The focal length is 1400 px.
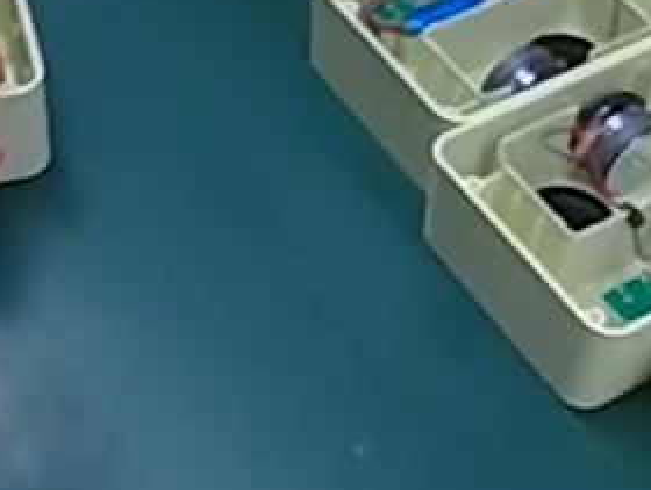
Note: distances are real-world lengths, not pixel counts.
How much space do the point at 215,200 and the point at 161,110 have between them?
0.193 feet

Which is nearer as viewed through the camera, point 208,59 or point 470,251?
point 470,251

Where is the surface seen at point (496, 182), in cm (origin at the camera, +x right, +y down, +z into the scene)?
(6.4, -2.3, 52.5)

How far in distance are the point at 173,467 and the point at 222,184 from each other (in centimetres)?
14.4

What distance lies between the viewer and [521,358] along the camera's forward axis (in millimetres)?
520

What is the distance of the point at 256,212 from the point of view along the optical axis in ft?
1.887

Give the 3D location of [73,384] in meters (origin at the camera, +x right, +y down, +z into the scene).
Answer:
(-0.091, 0.050, 0.501)

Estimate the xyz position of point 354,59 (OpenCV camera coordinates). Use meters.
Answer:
(0.012, -0.076, 0.571)

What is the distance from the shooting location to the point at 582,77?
54.5 centimetres

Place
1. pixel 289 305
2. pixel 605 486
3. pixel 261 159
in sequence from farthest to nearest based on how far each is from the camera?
1. pixel 261 159
2. pixel 289 305
3. pixel 605 486

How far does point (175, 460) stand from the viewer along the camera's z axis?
0.483 meters

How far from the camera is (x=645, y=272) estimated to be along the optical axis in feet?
1.656

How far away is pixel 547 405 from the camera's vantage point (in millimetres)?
506

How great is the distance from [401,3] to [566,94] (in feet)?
0.289

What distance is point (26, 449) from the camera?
18.95 inches

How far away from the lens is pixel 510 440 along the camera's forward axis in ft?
1.629

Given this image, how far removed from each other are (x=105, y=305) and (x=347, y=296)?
93 mm

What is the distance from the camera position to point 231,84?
0.622 m

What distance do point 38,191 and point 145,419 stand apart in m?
0.119

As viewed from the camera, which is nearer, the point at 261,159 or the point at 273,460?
the point at 273,460

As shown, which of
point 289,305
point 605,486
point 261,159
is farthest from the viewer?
point 261,159

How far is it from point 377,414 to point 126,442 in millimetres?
90
